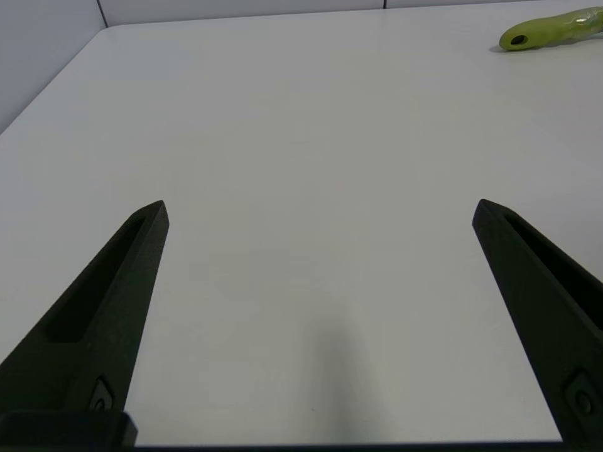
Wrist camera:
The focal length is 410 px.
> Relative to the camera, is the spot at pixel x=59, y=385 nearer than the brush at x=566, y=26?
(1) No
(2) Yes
2
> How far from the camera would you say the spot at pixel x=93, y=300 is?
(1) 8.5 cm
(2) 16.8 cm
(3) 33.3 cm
1
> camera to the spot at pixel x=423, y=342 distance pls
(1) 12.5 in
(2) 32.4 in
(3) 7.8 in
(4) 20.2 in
3
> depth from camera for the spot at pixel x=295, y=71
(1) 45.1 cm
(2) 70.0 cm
1
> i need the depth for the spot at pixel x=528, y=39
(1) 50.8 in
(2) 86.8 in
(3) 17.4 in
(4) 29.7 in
3
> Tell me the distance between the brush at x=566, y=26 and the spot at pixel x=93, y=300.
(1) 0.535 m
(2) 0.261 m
1
